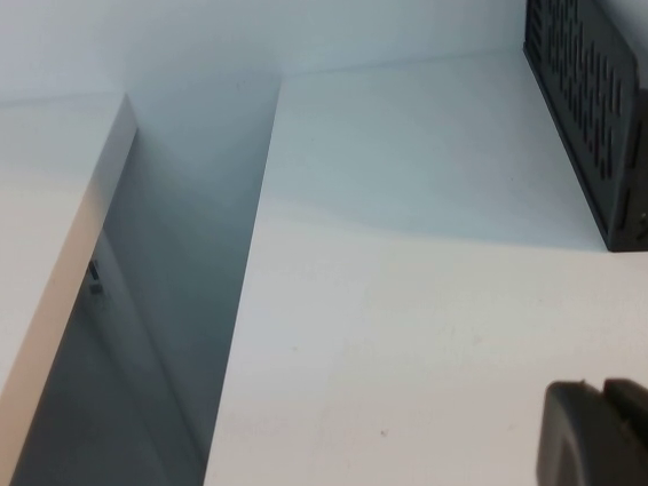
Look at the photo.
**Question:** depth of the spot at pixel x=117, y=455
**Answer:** 0.85 metres

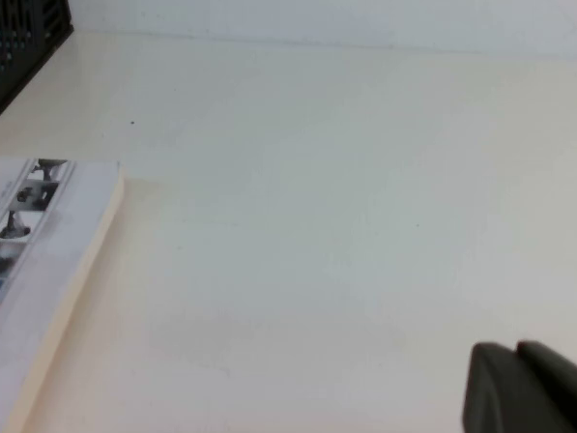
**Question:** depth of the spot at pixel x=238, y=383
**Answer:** 0.28 metres

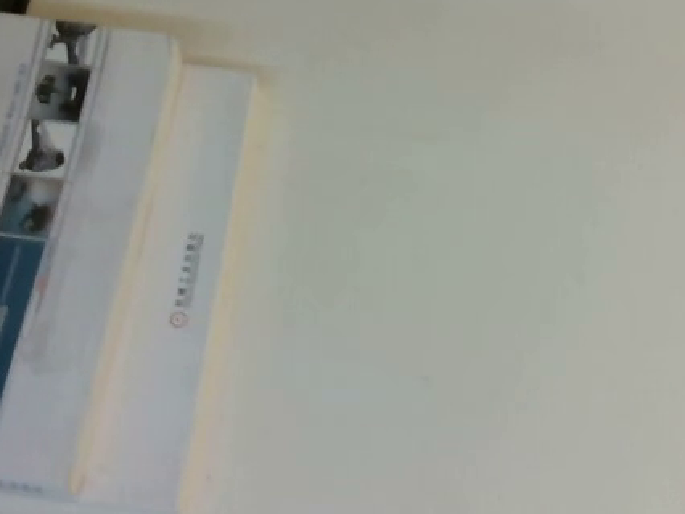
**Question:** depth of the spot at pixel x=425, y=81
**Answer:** 0.43 metres

